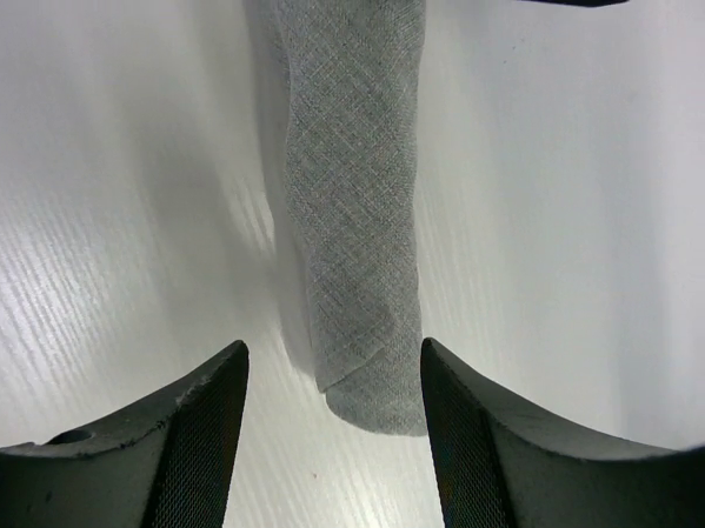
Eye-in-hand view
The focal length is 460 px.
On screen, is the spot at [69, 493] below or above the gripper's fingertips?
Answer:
below
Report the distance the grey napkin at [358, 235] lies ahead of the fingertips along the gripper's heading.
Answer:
~3.5 centimetres
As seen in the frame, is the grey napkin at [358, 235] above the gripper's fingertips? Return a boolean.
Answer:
true
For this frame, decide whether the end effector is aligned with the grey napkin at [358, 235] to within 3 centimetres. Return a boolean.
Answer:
true
